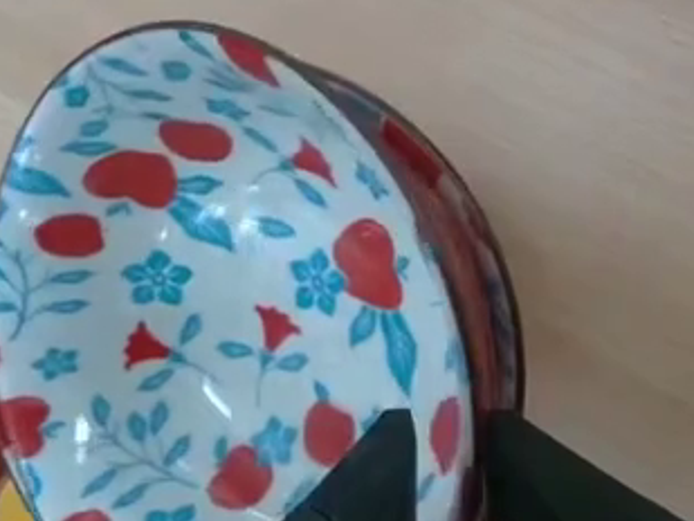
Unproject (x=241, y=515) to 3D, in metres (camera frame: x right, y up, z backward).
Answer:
(-0.024, -0.058, -0.164)

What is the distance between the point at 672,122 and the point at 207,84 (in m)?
0.102

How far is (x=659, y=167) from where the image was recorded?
165mm

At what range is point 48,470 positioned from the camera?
0.161m

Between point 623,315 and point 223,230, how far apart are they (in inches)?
3.72

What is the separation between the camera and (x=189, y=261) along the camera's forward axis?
0.548 ft

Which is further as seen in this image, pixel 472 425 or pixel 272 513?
pixel 272 513

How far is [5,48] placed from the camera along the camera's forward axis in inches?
9.08

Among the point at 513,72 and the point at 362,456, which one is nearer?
the point at 362,456

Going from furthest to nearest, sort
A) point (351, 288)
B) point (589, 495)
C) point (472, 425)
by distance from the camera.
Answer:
point (351, 288) > point (472, 425) > point (589, 495)

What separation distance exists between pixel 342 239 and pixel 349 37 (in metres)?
0.063

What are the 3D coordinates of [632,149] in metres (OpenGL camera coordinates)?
(0.066, 0.025, -0.167)

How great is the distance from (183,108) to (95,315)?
0.054 meters

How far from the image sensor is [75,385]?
0.167 metres

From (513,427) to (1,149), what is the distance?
0.197 m

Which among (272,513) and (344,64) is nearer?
(272,513)

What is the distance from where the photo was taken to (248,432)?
0.170m

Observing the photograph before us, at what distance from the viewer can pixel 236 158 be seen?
0.155 meters

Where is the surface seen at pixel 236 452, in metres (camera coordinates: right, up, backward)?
(-0.026, -0.045, -0.170)

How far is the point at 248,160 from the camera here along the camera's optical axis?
0.155 m

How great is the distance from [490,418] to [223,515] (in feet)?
0.288

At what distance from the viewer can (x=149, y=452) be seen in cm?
16.8

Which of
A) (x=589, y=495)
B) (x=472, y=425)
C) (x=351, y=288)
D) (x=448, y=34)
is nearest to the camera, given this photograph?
(x=589, y=495)
